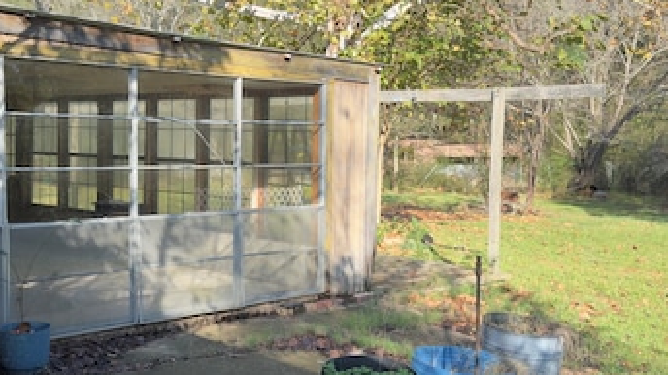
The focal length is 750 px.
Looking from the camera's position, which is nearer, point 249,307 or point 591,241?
point 249,307

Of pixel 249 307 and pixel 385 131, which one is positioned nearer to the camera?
pixel 249 307

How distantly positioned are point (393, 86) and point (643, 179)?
14.0 metres

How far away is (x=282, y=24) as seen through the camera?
1386cm

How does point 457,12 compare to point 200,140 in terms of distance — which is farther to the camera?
point 457,12

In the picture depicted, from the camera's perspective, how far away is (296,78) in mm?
7661

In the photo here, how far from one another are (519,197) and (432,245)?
31.1 feet

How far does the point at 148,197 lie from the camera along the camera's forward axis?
684 centimetres

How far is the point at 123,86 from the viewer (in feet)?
21.5

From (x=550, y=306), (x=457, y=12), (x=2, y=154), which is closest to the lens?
(x=2, y=154)

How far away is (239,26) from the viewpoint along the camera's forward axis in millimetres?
16126

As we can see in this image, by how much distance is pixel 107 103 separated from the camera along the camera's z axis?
683 cm

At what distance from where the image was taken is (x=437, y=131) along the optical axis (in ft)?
73.9

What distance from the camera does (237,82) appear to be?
7213mm

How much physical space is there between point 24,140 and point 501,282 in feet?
19.9

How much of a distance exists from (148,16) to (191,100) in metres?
12.0

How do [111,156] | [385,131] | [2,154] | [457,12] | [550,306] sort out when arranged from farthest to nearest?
[385,131] > [457,12] > [550,306] > [111,156] > [2,154]

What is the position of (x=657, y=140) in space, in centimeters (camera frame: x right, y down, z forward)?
(1058, -151, 2537)

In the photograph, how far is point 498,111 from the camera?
9.32 metres

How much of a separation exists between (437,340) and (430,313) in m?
1.10

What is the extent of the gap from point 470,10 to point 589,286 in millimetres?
6012

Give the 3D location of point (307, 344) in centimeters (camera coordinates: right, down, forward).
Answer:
(-23, 136, 644)

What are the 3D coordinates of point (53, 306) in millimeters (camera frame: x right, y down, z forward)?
(-2257, 952, 5930)
